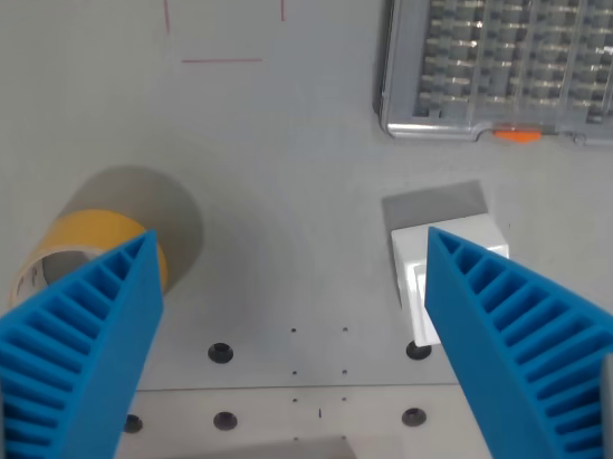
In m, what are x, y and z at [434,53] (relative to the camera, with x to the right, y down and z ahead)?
(0.071, -0.097, 0.378)

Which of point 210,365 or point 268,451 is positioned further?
point 268,451

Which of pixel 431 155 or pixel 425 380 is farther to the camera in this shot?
pixel 425 380

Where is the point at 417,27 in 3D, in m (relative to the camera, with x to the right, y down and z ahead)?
(0.060, -0.110, 0.373)

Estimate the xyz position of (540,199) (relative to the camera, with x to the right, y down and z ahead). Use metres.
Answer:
(0.148, -0.019, 0.434)

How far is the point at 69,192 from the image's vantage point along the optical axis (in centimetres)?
42.1

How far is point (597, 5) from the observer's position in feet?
1.198

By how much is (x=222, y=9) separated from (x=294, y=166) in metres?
0.101

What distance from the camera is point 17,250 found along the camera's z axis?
436 mm

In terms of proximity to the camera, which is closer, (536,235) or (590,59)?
(590,59)

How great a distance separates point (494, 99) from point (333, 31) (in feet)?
0.324

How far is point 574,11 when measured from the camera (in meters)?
0.366

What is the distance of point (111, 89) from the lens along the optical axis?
395 mm

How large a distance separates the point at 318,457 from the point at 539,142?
28.3cm

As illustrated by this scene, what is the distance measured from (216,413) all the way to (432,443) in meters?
0.167

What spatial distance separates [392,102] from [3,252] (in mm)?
265

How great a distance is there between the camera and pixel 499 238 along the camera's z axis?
0.405 meters

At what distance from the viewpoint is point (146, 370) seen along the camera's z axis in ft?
1.570

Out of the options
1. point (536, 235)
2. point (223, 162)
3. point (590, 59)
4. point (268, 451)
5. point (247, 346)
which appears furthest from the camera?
point (268, 451)

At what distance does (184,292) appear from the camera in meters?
0.454

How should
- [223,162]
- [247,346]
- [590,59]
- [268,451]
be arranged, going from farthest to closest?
[268,451], [247,346], [223,162], [590,59]

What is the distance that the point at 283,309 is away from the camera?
46.2 cm

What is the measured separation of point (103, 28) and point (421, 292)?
23.6cm
